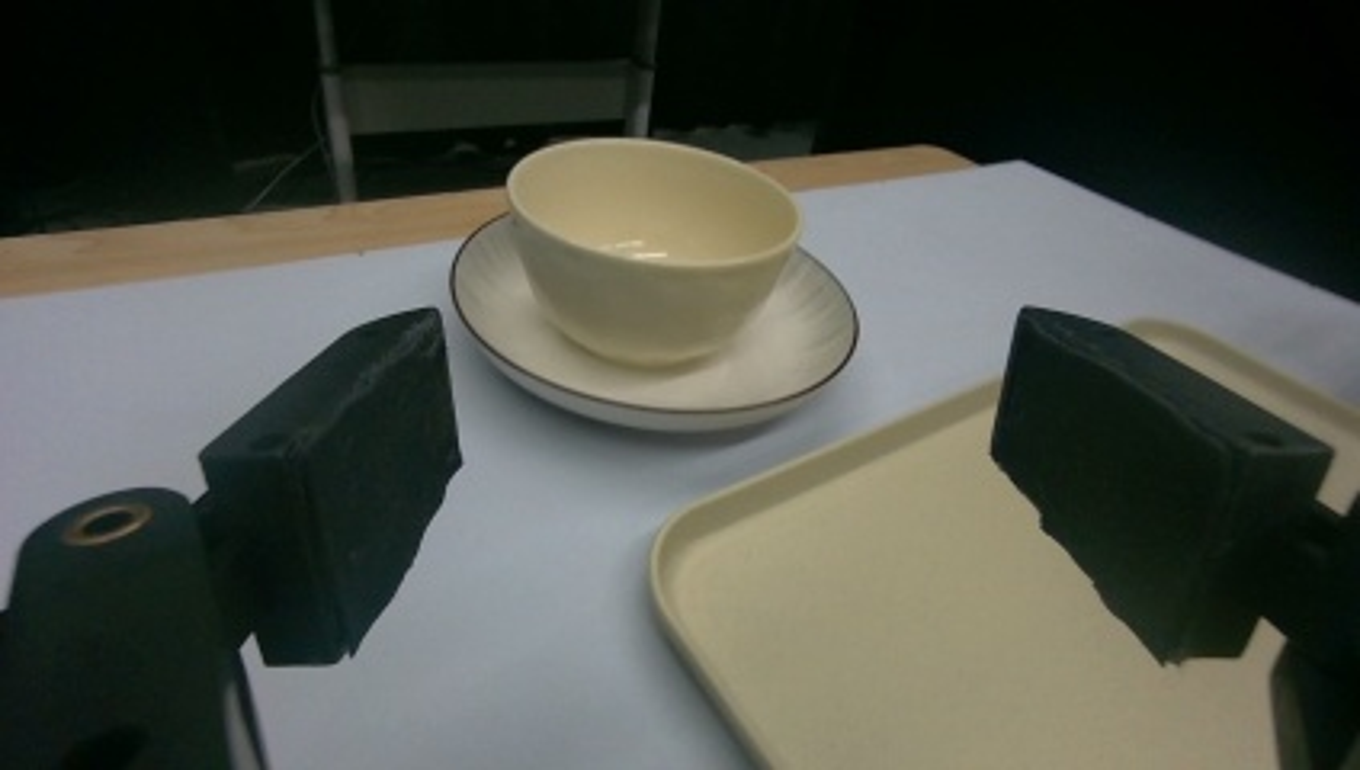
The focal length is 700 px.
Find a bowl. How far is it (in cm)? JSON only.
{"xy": [652, 226], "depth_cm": 34.6}
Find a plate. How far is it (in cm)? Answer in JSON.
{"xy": [899, 636], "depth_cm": 22.0}
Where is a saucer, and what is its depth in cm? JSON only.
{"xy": [729, 376], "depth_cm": 31.3}
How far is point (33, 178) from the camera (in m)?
1.35
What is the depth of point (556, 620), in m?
0.21
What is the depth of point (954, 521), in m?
0.27
